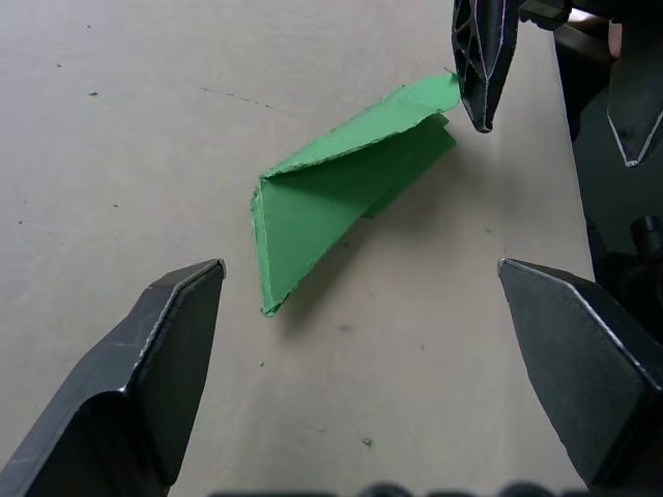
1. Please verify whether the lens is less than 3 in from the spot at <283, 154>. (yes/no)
no
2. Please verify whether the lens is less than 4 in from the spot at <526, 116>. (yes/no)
no
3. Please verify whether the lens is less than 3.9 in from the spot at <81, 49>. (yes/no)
no
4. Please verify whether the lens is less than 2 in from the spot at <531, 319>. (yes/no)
no
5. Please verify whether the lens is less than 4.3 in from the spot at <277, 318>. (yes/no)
no
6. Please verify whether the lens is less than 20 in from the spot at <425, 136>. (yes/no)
yes
